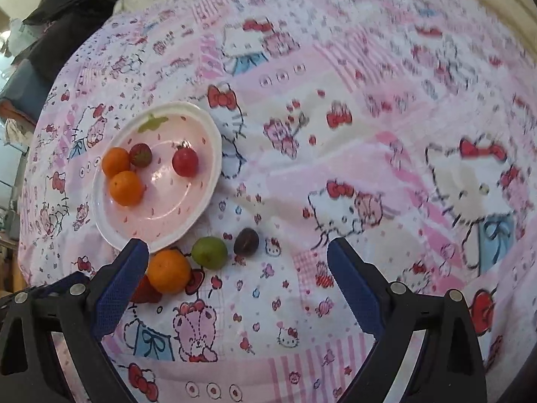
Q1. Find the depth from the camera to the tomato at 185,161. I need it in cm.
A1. 25.2 centimetres

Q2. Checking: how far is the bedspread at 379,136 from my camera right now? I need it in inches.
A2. 7.4 inches

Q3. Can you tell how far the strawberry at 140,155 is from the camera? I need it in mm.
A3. 279 millimetres

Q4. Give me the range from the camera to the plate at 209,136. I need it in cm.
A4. 25.9 centimetres

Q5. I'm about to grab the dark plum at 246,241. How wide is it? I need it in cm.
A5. 2.0 centimetres

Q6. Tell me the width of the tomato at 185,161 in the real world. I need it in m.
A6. 0.032 metres

